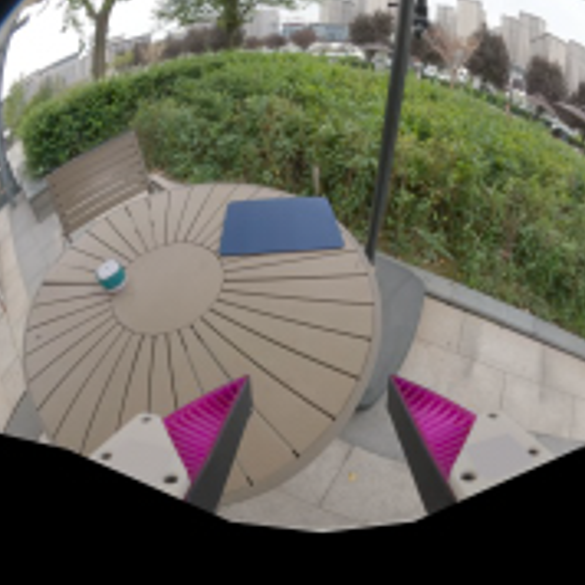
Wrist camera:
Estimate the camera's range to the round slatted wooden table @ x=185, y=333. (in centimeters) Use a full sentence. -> The camera sees the round slatted wooden table @ x=185, y=333 at a depth of 44 cm.
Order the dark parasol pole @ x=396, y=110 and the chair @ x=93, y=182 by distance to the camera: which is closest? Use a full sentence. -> Checking the dark parasol pole @ x=396, y=110 against the chair @ x=93, y=182, the one with less depth is the dark parasol pole.
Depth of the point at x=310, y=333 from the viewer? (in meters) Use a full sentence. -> The camera is separated from the point at x=310, y=333 by 0.44 m.
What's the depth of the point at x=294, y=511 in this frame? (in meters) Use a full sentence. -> In camera coordinates, the point at x=294, y=511 has a depth of 0.81 m.
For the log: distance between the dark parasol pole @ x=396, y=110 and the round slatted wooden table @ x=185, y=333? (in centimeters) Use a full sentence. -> The round slatted wooden table @ x=185, y=333 lies at a distance from the dark parasol pole @ x=396, y=110 of about 83 cm.
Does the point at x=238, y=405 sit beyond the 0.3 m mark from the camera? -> no
